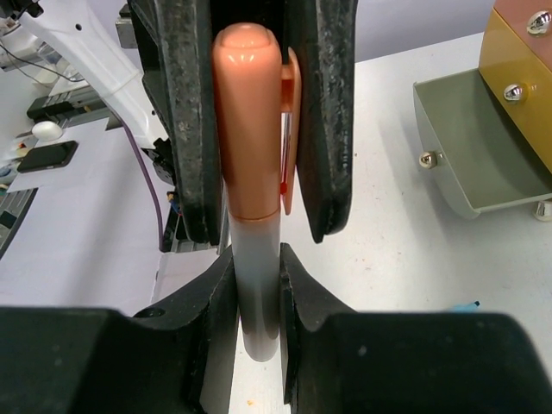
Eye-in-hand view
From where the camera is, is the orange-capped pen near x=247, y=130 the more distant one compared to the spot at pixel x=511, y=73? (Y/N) N
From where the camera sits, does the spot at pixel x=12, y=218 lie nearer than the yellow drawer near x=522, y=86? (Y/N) N
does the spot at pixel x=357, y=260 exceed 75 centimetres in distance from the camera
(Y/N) N
